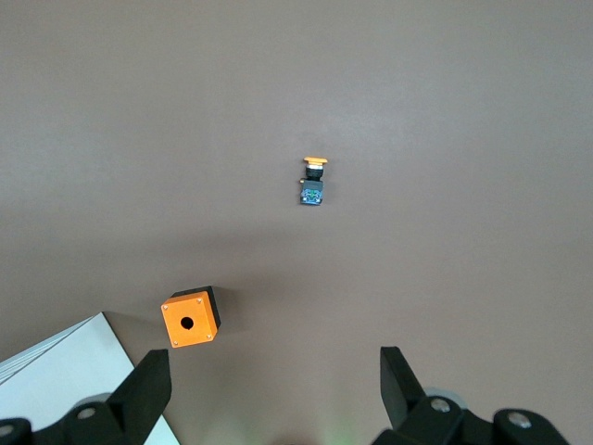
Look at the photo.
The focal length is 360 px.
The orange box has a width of 8.6 cm.
